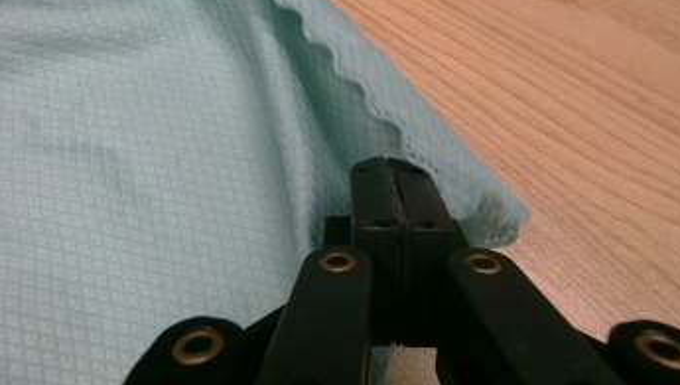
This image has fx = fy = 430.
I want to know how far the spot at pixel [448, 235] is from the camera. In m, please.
0.077 meters

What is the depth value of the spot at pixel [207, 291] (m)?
0.105 meters

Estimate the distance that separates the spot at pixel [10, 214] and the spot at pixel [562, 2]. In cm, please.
18.0 centimeters

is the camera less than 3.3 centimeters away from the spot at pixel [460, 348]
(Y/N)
N

